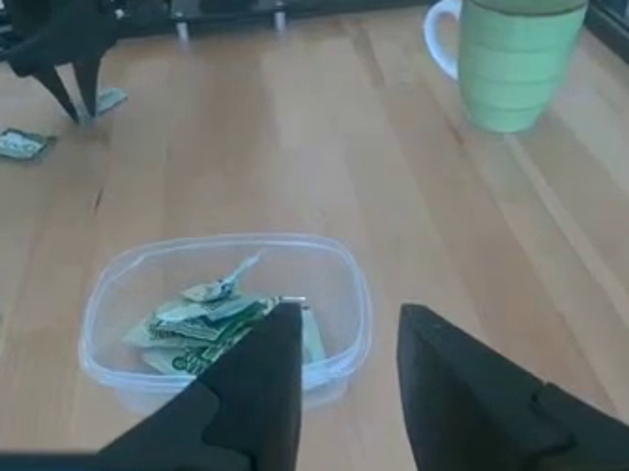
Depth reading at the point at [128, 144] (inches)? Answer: 19.9 inches
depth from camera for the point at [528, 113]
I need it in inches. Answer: 19.1 inches
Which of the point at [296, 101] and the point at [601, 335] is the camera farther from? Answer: the point at [296, 101]
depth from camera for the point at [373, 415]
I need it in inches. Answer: 12.3 inches
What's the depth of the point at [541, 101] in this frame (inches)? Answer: 18.9 inches
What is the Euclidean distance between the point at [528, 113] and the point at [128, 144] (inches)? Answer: 12.9 inches
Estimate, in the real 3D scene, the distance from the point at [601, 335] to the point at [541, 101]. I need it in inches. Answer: 8.2 inches
